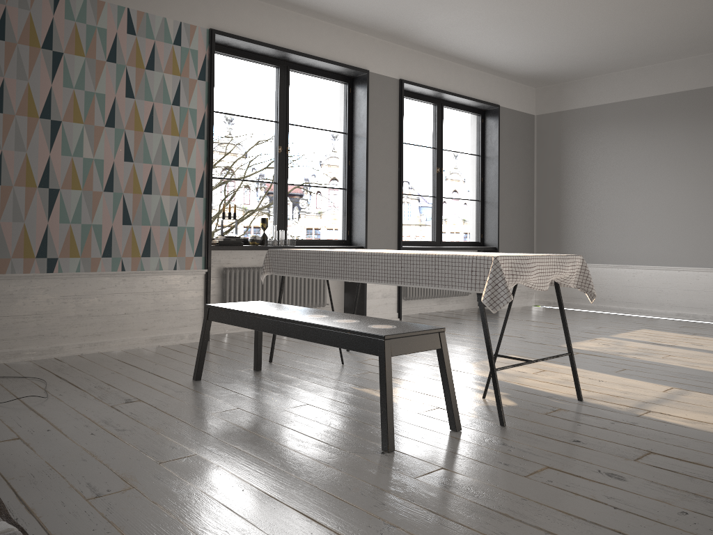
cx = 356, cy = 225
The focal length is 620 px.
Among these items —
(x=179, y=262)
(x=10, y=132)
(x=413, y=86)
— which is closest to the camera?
(x=10, y=132)

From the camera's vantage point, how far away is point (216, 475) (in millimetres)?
2205

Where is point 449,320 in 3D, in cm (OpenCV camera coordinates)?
(101, 103, 671)

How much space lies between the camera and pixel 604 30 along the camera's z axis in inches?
244

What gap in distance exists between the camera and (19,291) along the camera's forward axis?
4.22 meters

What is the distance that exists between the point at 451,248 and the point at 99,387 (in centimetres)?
466

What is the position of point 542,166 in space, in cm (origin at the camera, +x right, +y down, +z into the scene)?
(254, -80, 845)

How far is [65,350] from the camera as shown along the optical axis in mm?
4402

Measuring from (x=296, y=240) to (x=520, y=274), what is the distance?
3.40m

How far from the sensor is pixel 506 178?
8.07 metres

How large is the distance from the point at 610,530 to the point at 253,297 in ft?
14.0

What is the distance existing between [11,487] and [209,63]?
12.6ft

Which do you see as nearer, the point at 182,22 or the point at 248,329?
the point at 182,22

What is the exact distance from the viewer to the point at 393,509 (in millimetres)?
1940

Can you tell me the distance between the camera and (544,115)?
27.7ft

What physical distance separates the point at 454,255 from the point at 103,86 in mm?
3105

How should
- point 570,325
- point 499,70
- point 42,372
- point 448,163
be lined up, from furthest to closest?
point 448,163
point 499,70
point 570,325
point 42,372

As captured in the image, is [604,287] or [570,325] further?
[604,287]

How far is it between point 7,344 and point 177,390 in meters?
1.55

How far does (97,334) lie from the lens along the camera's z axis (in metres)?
4.56

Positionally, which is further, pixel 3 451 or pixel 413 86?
pixel 413 86

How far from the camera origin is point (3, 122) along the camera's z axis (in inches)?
164

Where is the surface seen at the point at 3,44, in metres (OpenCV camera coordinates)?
(-2.40, -1.22, 4.18)
